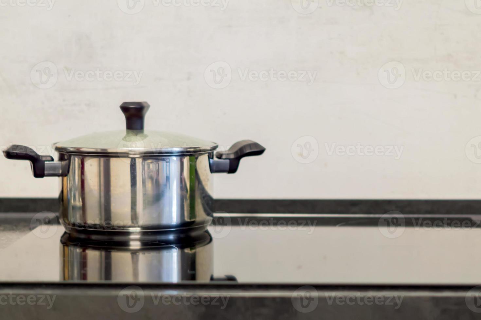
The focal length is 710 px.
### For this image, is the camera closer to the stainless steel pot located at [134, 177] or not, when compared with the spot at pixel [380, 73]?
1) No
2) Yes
2) Yes

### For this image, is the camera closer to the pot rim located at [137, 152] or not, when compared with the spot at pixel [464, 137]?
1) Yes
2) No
1) Yes

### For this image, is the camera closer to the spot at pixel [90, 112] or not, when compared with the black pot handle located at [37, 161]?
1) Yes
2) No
2) No

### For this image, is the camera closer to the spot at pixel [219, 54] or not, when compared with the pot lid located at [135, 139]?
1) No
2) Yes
1) No

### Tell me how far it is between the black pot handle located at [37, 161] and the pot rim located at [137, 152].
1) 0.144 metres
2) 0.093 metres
1) 0.144 metres

